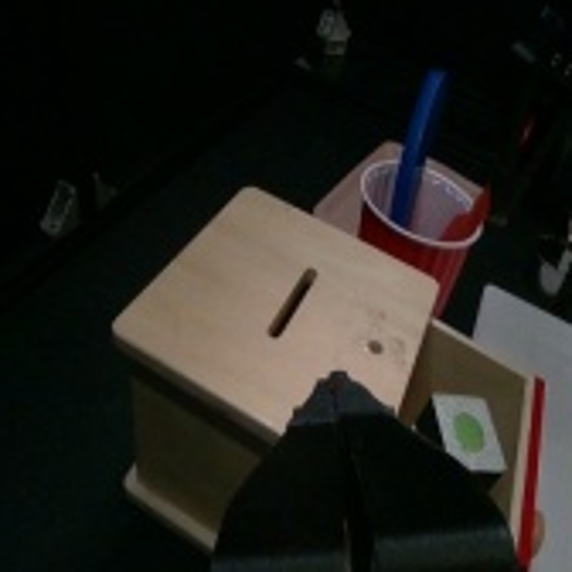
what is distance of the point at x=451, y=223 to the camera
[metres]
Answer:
0.382 m or so.
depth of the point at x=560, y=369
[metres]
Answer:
0.417 m or so.
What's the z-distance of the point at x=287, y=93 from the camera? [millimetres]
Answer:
Looks like 713 mm.
